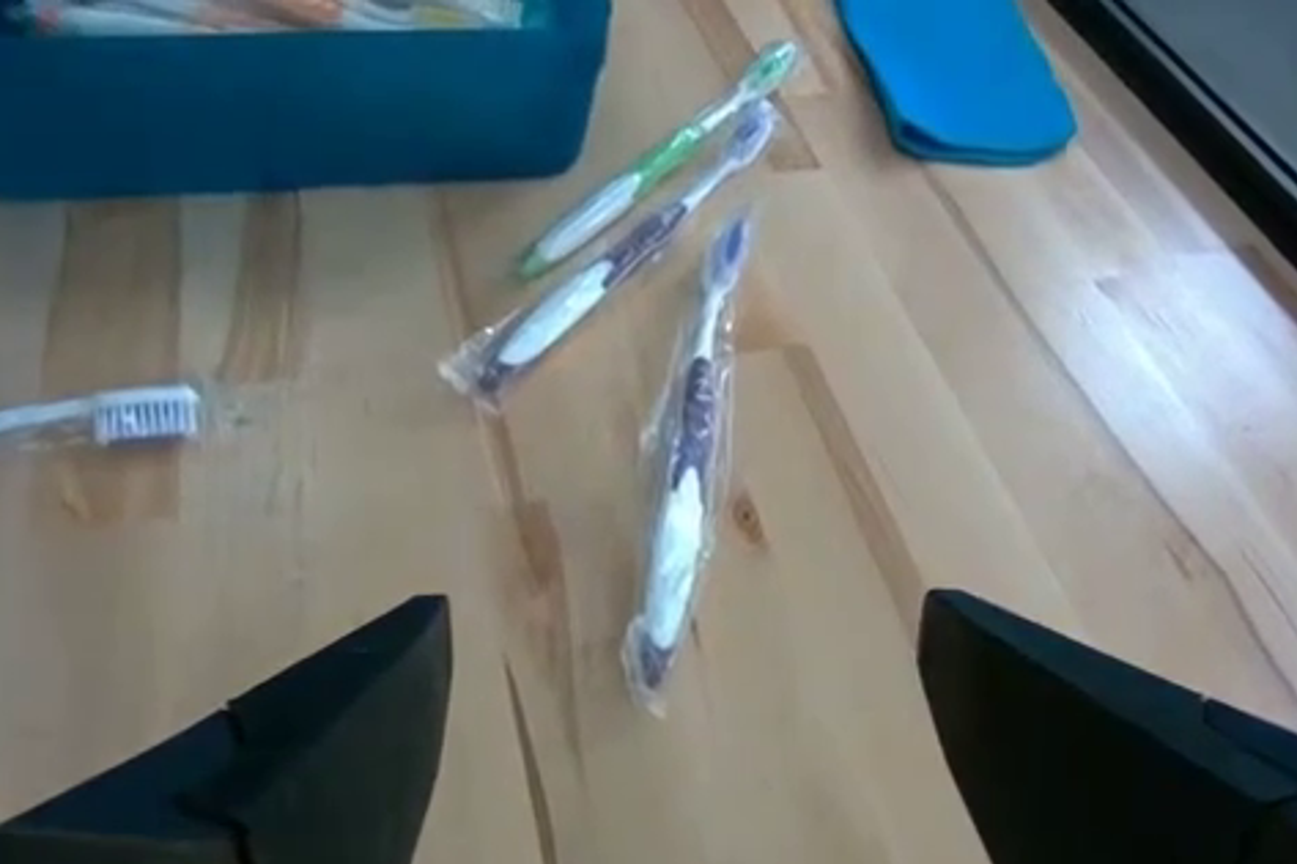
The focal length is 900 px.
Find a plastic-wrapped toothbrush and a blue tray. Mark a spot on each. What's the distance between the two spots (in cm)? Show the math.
Plastic-wrapped toothbrush: pixel (692, 451), depth ≈ 28.8 cm
Blue tray: pixel (294, 108), depth ≈ 32.0 cm
Offset in the image plane ≈ 18.7 cm
Depth offset = 32.0 - 28.8 = 3.2 cm
Distance = sqrt(offset in the image plane^2 + depth offset^2) = sqrt(18.7^2 + 3.2^2) = 19.0 cm
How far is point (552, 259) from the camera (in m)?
0.34
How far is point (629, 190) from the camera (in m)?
0.36
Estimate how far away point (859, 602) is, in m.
0.27
